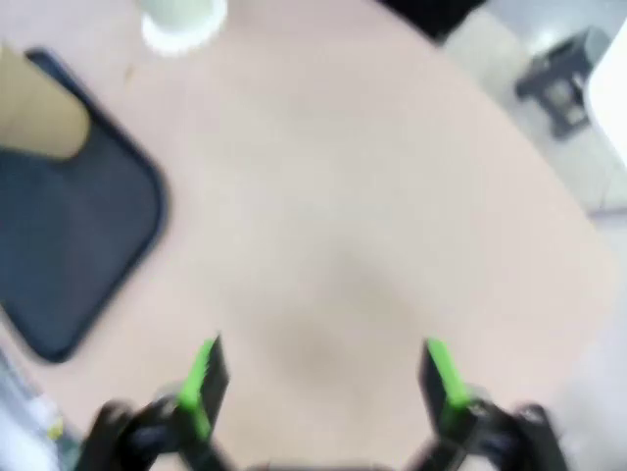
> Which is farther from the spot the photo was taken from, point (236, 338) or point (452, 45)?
point (452, 45)
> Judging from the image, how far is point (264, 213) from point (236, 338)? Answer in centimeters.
approx. 11.7cm
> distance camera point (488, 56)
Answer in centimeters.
approx. 129.9cm
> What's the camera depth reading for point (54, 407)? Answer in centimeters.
approx. 31.0cm
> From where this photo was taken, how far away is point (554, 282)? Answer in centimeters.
approx. 32.2cm
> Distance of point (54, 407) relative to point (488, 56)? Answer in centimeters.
approx. 180.1cm
